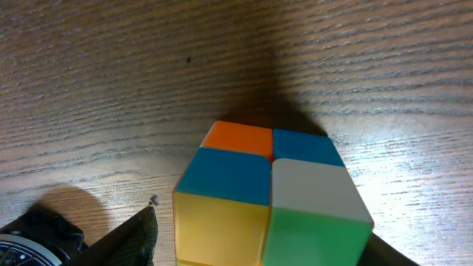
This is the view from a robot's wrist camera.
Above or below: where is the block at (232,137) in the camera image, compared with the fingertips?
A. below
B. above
B. above

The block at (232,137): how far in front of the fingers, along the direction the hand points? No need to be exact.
13 mm

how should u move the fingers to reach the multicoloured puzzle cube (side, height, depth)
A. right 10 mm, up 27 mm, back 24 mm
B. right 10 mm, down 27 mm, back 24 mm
A. right 10 mm, up 27 mm, back 24 mm

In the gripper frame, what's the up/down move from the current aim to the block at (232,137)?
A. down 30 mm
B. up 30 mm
B. up 30 mm

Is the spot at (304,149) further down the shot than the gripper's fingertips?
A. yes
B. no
B. no

